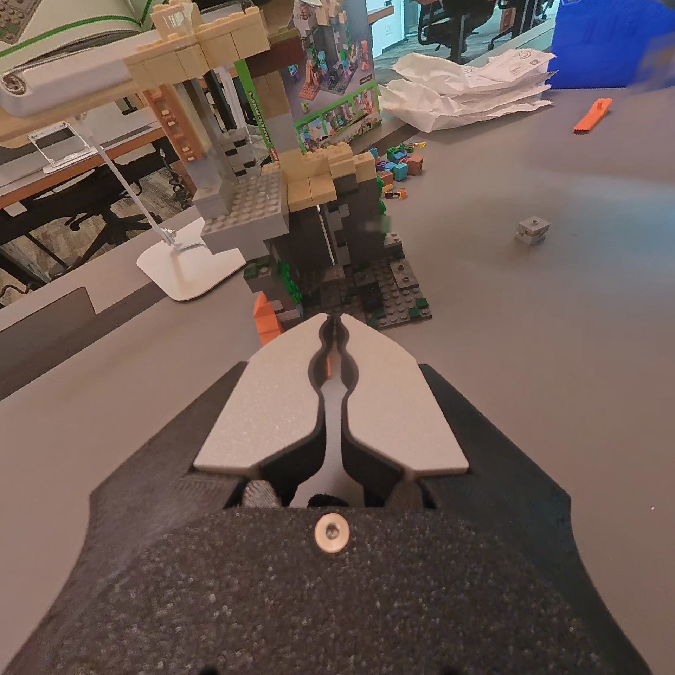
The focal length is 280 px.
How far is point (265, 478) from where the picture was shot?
0.063 m

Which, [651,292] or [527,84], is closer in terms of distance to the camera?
[651,292]

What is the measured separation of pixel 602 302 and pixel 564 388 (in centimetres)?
7.7

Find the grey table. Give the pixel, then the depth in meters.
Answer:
(547,365), 0.169 meters

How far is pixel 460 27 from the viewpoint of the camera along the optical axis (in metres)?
2.324

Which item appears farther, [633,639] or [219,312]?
[219,312]

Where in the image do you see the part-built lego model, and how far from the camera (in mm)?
[292,204], 184 mm

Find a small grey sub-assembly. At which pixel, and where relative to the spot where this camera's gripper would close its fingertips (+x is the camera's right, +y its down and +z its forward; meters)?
(532, 231), offset (0.157, -0.075, 0.081)

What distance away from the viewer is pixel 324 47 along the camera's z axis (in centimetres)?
39.3

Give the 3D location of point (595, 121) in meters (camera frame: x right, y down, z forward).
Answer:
(0.301, -0.253, 0.331)

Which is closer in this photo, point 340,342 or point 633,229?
point 340,342

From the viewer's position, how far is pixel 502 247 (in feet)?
0.789

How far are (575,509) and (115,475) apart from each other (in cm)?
23.9

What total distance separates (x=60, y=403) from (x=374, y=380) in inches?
11.34

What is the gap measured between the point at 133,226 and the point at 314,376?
7.912 feet

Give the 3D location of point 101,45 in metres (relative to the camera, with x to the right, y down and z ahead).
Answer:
(-0.174, -0.216, 0.209)

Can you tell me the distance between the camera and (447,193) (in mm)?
313

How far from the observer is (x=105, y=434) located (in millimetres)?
207

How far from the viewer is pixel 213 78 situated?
34.7 cm

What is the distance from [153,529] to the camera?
0.052m
